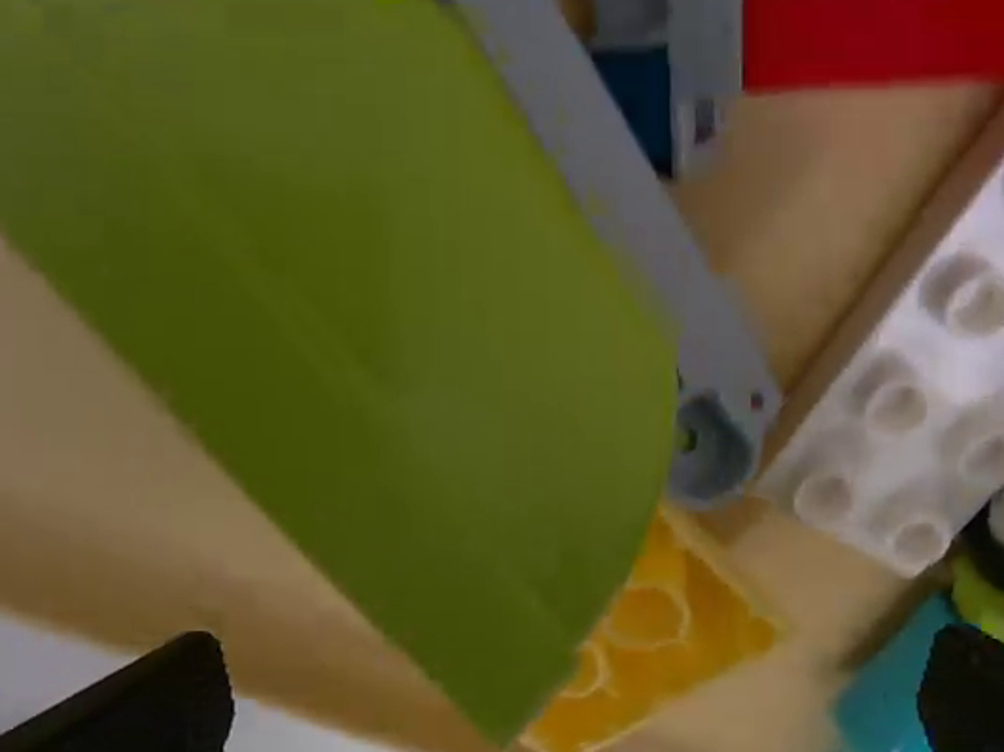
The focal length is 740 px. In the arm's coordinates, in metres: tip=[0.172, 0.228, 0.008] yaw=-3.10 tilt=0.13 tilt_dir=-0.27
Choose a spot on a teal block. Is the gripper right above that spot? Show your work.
Teal block: pixel (880, 734)
Spot straight below the gripper: (602, 515)
Gap right in the picture ≈ 0.050 m
Gap up in the picture ≈ -0.035 m
Picture right, in the arm's axes = (cos(yaw), sin(yaw)) = (cos(-3.10), sin(-3.10)) = (-0.999, -0.042)
Picture up, in the arm's axes = (-sin(yaw), cos(yaw)) = (0.042, -0.999)
Move = gap right × picture right + gap up × picture up = 0.050 × (-0.999, -0.042) + (-0.035) × (0.042, -0.999) = (-0.051, 0.033) m
Goal = tip + move = (0.172, 0.228) + (-0.051, 0.033) = (0.121, 0.261) m
Distance to move = √((-0.051)² + 0.033²) = 0.061 m
Lined up (within 0.02 m)? 0.061 ≥ 0.02, so no
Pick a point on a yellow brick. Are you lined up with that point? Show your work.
Yellow brick: pixel (653, 647)
Spot straight below the gripper: (602, 515)
Gap right in the picture ≈ 0.009 m
Gap up in the picture ≈ -0.012 m
Picture right, in the arm's axes = (cos(yaw), sin(yaw)) = (cos(-3.10), sin(-3.10)) = (-0.999, -0.042)
Picture up, in the arm's axes = (-sin(yaw), cos(yaw)) = (0.042, -0.999)
Move = gap right × picture right + gap up × picture up = 0.009 × (-0.999, -0.042) + (-0.012) × (0.042, -0.999) = (-0.009, 0.012) m
Goal = tip + move = (0.172, 0.228) + (-0.009, 0.012) = (0.163, 0.240) m
Distance to move = √((-0.009)² + 0.012²) = 0.015 m
Lined up (within 0.02 m)? 0.015 < 0.02, so yes
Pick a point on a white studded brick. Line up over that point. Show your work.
White studded brick: pixel (974, 299)
Spot straight below the gripper: (602, 515)
Gap right in the picture ≈ 0.049 m
Gap up in the picture ≈ 0.044 m
Picture right, in the arm's axes = (cos(yaw), sin(yaw)) = (cos(-3.10), sin(-3.10)) = (-0.999, -0.042)
Picture up, in the arm's axes = (-sin(yaw), cos(yaw)) = (0.042, -0.999)
Move = gap right × picture right + gap up × picture up = 0.049 × (-0.999, -0.042) + 0.044 × (0.042, -0.999) = (-0.047, -0.046) m
Goal = tip + move = (0.172, 0.228) + (-0.047, -0.046) = (0.125, 0.182) m
Distance to move = √((-0.047)² + (-0.046)²) = 0.066 m
Lined up already (within 0.02 m)? 0.066 ≥ 0.02, so no
